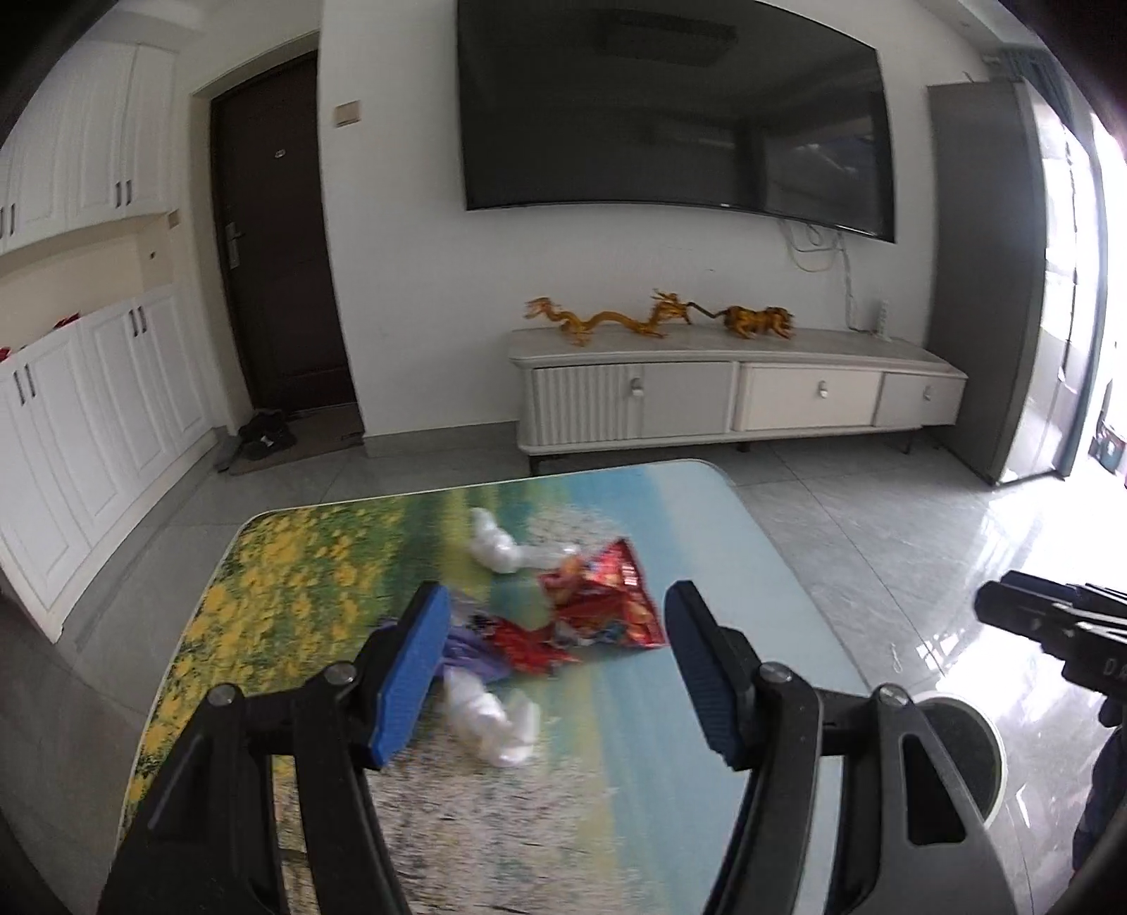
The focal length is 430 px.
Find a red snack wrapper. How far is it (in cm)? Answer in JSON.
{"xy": [600, 598], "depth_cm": 26.7}
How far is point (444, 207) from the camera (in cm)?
109.6
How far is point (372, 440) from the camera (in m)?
1.511
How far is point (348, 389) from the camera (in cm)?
196.9
